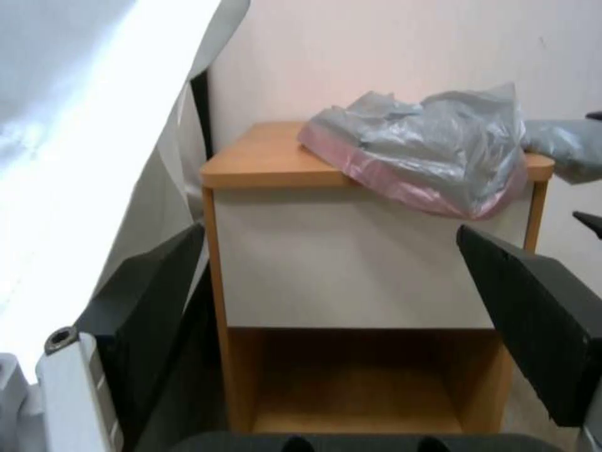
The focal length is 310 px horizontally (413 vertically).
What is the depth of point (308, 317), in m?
0.38
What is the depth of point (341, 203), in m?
0.33
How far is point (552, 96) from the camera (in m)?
0.59
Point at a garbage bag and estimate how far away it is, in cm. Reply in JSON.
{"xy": [444, 154], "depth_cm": 27.1}
